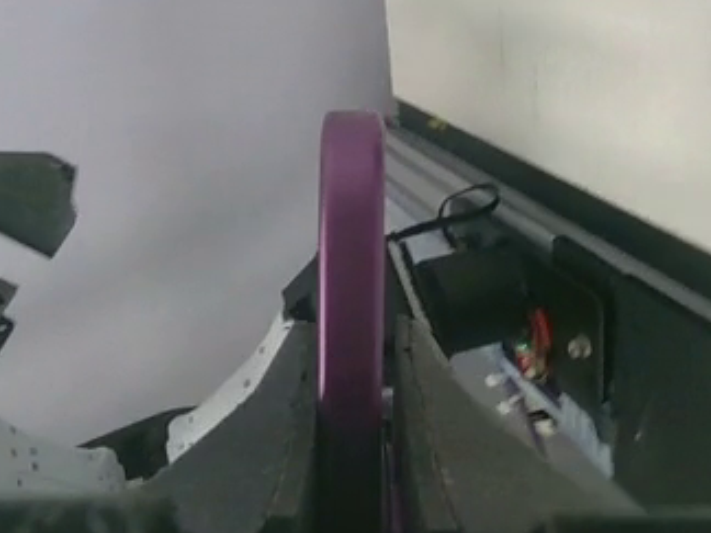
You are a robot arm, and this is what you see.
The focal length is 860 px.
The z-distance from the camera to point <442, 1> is 60 cm.
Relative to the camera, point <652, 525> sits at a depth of 3 cm.
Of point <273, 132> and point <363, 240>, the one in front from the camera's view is point <363, 240>.
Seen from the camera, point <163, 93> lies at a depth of 74 cm.
